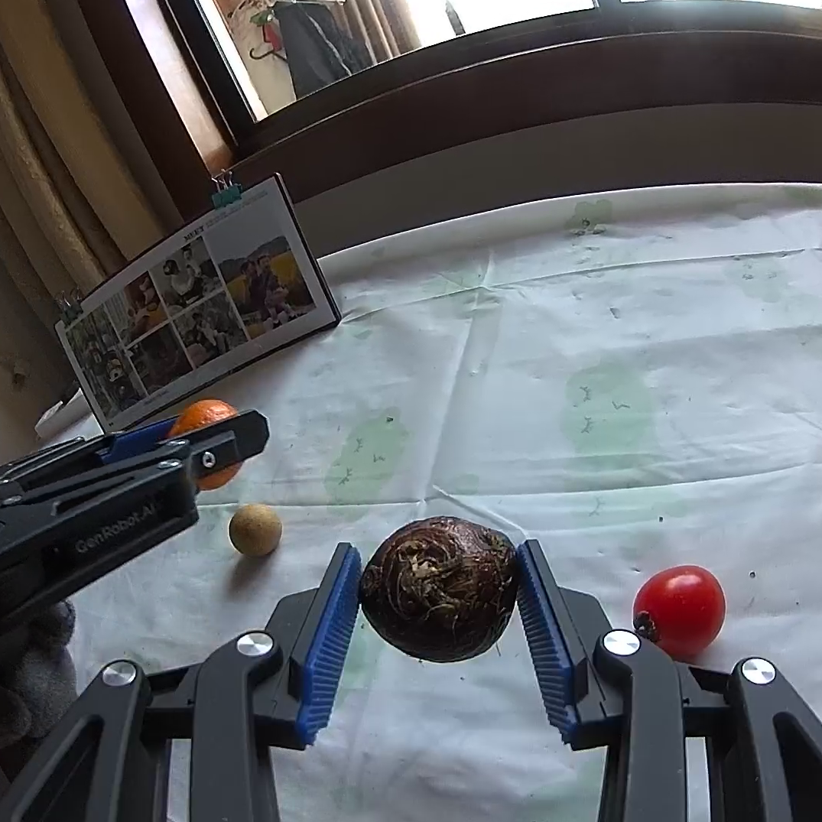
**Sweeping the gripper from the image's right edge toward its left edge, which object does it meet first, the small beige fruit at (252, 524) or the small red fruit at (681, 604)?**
the small red fruit

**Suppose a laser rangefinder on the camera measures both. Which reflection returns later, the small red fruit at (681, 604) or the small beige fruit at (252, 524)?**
the small beige fruit

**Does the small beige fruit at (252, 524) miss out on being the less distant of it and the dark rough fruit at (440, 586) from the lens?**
yes

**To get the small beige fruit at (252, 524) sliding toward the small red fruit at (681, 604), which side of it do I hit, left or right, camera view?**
left

